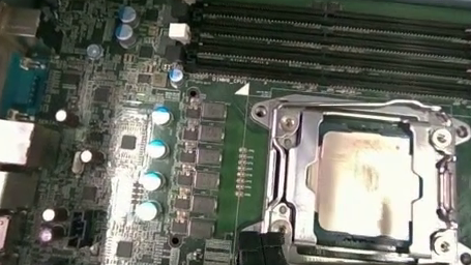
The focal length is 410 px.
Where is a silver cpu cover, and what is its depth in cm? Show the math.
Location: (361, 199)
Opposite edges: (267, 182), (454, 191)
Size in the image = sqrt((454 - 267)^2 + (191 - 182)^2) = 187 px
True size ≈ 8.2 cm
Distance = focal length * true size / size in the image = 410 * 8.2 / 187 = 18.0 cm
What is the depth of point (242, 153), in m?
0.186
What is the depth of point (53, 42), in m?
0.190
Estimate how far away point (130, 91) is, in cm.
19.2
